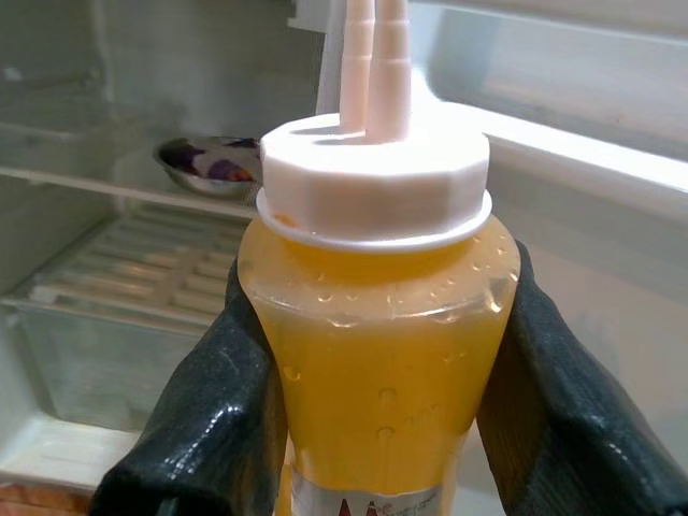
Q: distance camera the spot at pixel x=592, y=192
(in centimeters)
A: Roughly 14.2 cm from the viewpoint.
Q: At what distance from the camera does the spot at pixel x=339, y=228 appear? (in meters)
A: Roughly 0.058 m from the viewpoint.
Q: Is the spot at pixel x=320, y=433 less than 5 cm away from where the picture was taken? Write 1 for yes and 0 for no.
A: 0
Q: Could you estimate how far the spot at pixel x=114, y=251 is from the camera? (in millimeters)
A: Roughly 612 mm from the viewpoint.
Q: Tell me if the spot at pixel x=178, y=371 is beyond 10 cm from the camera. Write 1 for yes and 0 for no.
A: 0
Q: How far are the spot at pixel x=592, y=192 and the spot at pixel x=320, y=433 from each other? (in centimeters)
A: Around 12.3 cm, point to point.
